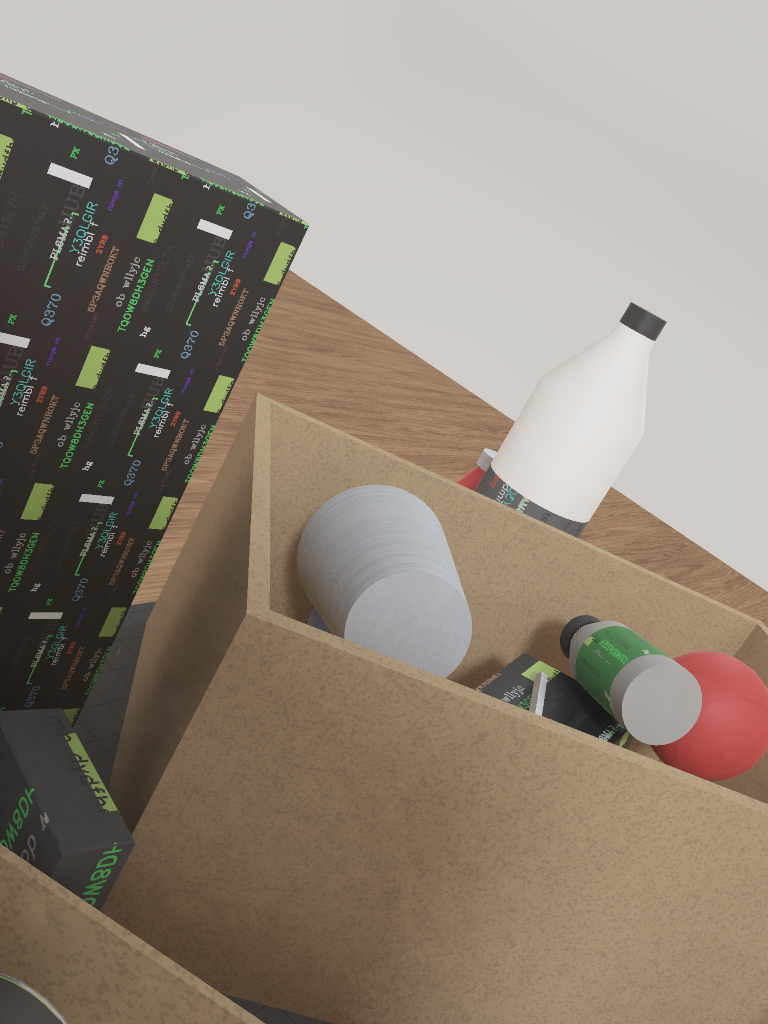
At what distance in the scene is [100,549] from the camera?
41.3 centimetres

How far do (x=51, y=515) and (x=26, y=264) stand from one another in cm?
10.6

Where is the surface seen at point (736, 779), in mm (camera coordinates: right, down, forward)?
(225, 171, 628)

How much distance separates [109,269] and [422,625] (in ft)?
0.686

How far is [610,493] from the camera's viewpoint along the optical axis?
4956 millimetres

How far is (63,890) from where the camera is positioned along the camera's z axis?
32.2 centimetres

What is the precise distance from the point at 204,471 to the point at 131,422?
2.293 meters

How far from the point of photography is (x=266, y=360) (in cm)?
397.8

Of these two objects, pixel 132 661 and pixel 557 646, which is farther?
pixel 557 646

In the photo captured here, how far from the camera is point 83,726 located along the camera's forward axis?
51.4 centimetres

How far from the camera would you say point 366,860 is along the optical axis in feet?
1.277

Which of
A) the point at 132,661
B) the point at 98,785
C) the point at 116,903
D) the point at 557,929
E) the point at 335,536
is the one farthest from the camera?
the point at 132,661

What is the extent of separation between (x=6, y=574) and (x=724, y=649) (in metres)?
0.482

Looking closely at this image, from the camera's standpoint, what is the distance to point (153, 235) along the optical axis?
13.57 inches

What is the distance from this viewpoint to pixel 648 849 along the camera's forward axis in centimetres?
40.3

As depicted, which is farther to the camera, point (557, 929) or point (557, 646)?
point (557, 646)

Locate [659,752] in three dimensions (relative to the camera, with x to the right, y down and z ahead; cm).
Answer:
(15.1, 13.2, 53.7)
